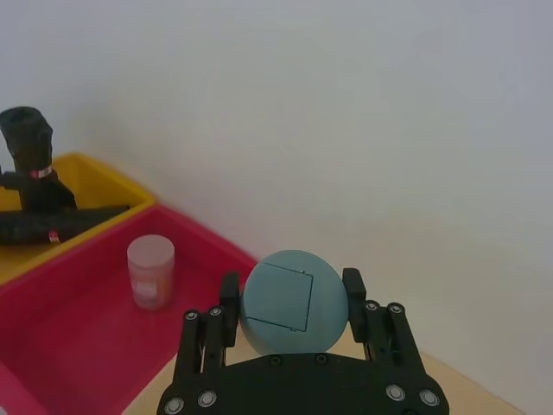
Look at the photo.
measured distance the point at (281, 179) to the point at (457, 201) (cm) ... 16.7
sensor-to-point at (64, 29) distance (cm) ... 45.4
depth diff the point at (457, 201) - the point at (471, 17) (cm) ... 5.5
nearer item, the point at (535, 294) vs the point at (125, 300) ... point at (535, 294)
the point at (511, 202) camera depth (cm) ... 24.7
real distance the point at (64, 29) to the point at (125, 300) (cm) ... 37.1
